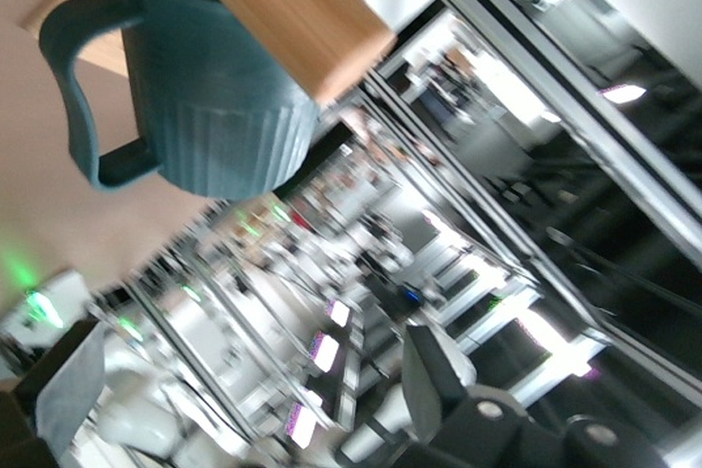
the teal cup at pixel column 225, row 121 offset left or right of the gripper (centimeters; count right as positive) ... -0.9
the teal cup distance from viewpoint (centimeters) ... 16.2
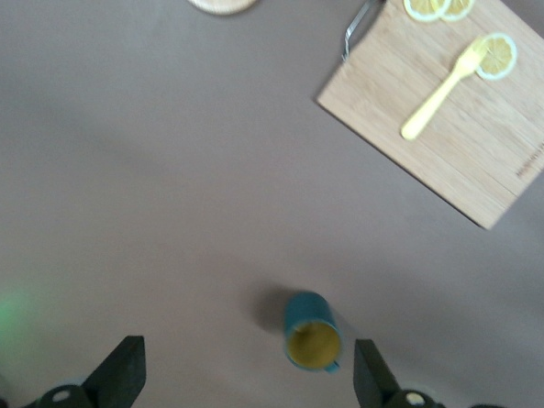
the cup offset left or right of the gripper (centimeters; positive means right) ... 7.1
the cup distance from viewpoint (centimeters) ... 53.8
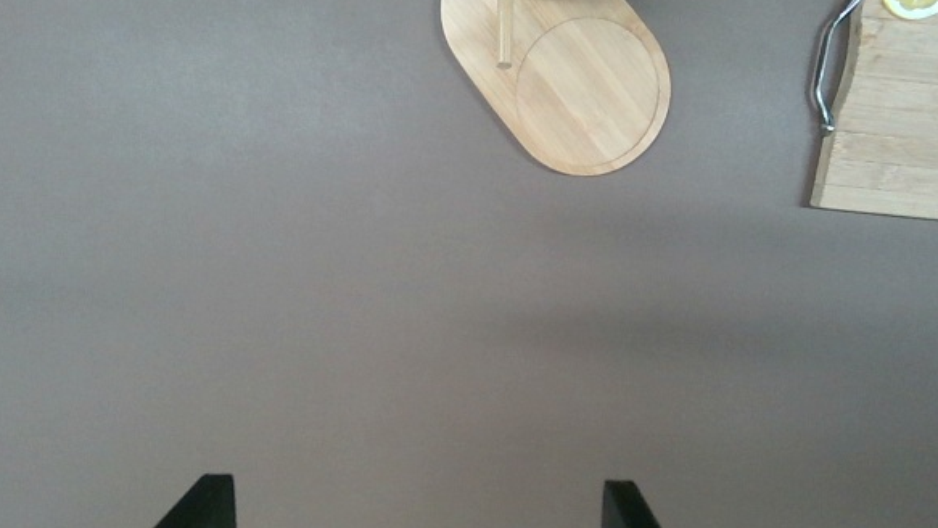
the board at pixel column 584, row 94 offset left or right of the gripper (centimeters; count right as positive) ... 11.4
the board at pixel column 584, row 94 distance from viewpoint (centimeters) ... 51.7
